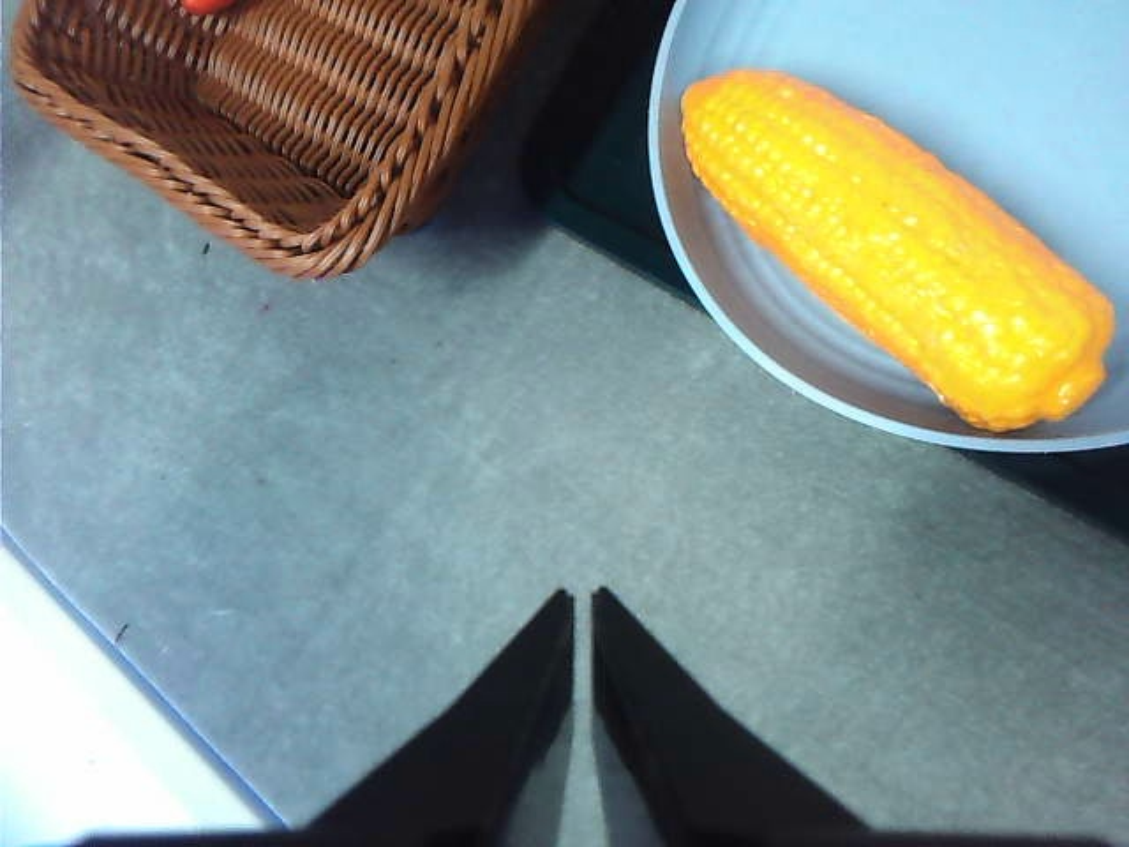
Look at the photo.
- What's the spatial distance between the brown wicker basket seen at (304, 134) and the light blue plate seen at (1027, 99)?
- 25 centimeters
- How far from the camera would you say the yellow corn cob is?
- 20 centimeters
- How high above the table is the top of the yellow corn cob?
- 5 centimeters
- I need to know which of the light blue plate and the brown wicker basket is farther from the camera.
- The brown wicker basket
